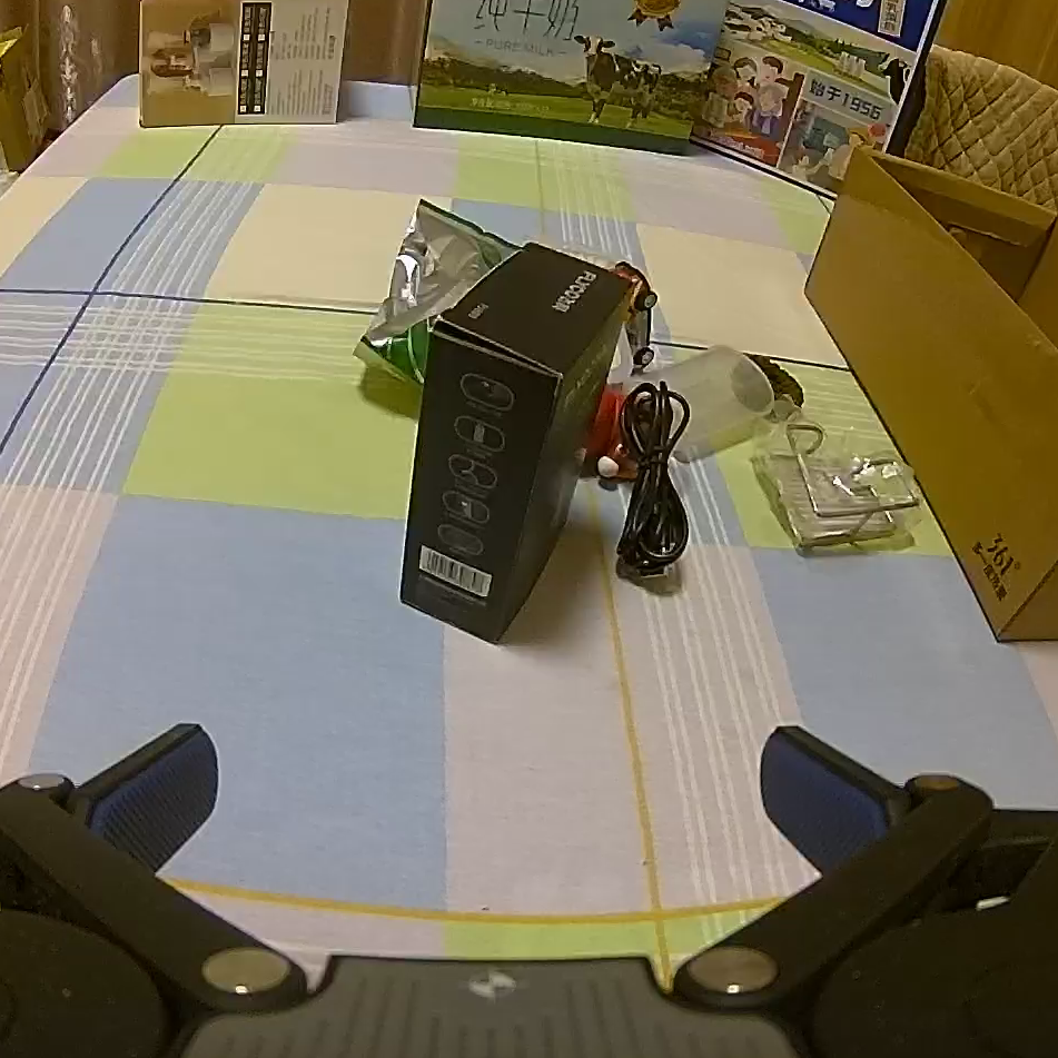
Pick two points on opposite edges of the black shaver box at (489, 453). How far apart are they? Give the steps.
True size ≈ 14.7 cm
Opposite edges: (440, 619), (551, 250)
Size in pixels = √((551 − 440)² + (619 − 250)²) = 385 px
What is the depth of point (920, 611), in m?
0.38
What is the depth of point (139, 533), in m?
0.34
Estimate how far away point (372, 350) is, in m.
0.41
